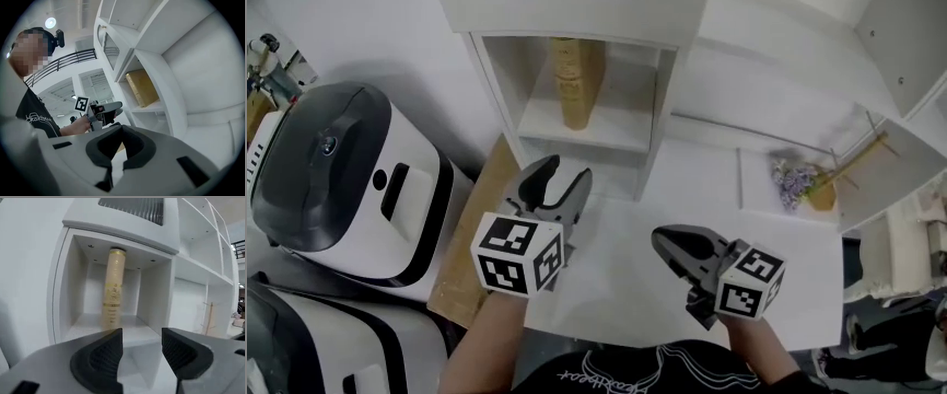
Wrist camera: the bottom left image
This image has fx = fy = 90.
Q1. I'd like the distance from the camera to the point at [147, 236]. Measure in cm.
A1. That's 17.1 cm.

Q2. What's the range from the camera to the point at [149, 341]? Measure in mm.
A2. The point at [149, 341] sits about 222 mm away.

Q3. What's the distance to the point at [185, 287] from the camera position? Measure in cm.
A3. Depth: 53.0 cm.

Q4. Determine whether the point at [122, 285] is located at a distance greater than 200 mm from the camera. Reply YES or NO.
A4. YES.

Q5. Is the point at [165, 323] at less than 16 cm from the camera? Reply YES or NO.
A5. NO.

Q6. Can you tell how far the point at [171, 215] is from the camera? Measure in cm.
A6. The camera is 17.6 cm from the point at [171, 215].

